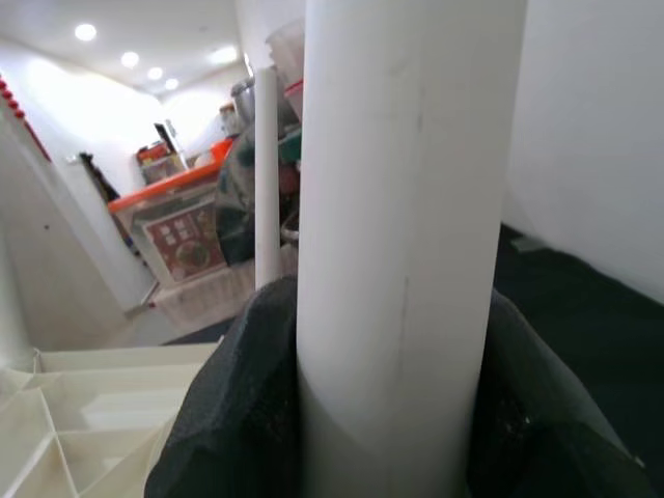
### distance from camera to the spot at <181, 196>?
about 1090 mm

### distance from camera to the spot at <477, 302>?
about 61 mm

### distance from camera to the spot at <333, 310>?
about 61 mm

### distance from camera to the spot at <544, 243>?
about 642 mm

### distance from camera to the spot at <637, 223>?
about 467 mm

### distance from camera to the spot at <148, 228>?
about 1096 mm

